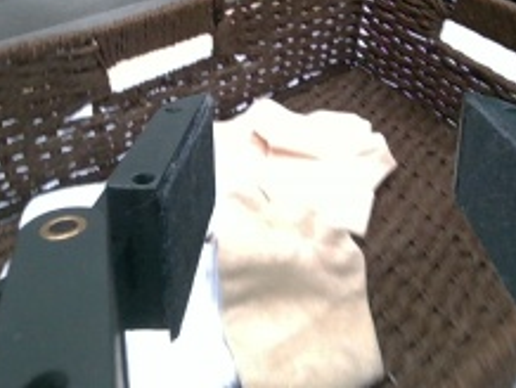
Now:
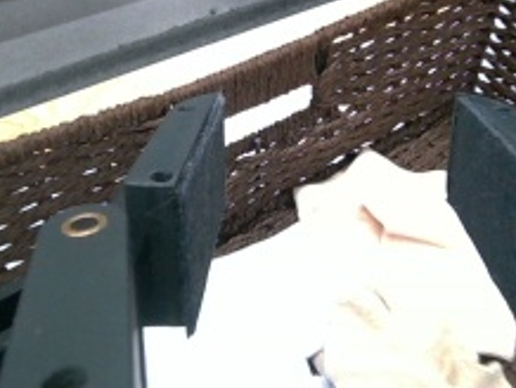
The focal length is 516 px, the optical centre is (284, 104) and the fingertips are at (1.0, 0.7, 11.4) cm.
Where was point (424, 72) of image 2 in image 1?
[308, 33]
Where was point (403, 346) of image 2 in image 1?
[277, 222]
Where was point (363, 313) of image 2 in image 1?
[247, 201]
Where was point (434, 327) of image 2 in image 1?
[303, 208]
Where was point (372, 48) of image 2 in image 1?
[260, 9]
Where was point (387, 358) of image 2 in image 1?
[264, 230]
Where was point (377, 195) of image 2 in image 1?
[270, 129]
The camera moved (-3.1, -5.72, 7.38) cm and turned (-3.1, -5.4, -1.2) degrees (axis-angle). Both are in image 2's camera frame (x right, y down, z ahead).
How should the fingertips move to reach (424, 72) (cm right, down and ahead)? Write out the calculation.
In image 1: (308, 33)
Lens distortion: small
With the camera's turn undone = (308, 33) rotated by (3.1, 5.4, 1.2) degrees = (359, 5)
Parallax in y = 5 − 72 = -67 px
Pixels from centre = 5 − 104 = -99 px
Depth = (focal length × move down − pixels from centre × move ahead) ÷ parallax = (516 × (-5.72) − (-99) × 7.38) ÷ (-67) = (-2951.52 − (-730.62)) ÷ (-67) = -2220.9 ÷ (-67) = 33.1 cm
Right of the camera = (x − centre x) × depth ÷ focal length = (424 − 284) × 33.1 ÷ 516 = 9.0 cm
Down from the camera = (y − centre y) × depth ÷ focal length = (72 − 104) × 33.1 ÷ 516 = -2.1 cm
Offset = (right, down, depth) − fingertips = (9.0, -2.1, 33.1) − (1.0, 0.7, 11.4) = (8.0, -2.8, 21.7) cm
Between the fingers? no
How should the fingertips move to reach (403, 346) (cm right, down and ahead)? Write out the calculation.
In image 1: (277, 222)
Lens distortion: small
With the camera's turn undone = (277, 222) rotated by (3.1, 5.4, 1.2) degrees = (323, 194)
Parallax in y = 194 − 346 = -152 px
Pixels from centre = 194 − 104 = 90 px
Depth = (focal length × move down − pixels from centre × move ahead) ÷ parallax = (516 × (-5.72) − 90 × 7.38) ÷ (-152) = (-2951.52 − 664.2) ÷ (-152) = -3615.72 ÷ (-152) = 23.8 cm
Right of the camera = (x − centre x) × depth ÷ focal length = (403 − 284) × 23.8 ÷ 516 = 5.5 cm
Down from the camera = (y − centre y) × depth ÷ focal length = (346 − 104) × 23.8 ÷ 516 = 11.2 cm
Offset = (right, down, depth) − fingertips = (5.5, 11.2, 23.8) − (1.0, 0.7, 11.4) = (4.5, 10.5, 12.4) cm
Between the fingers? no
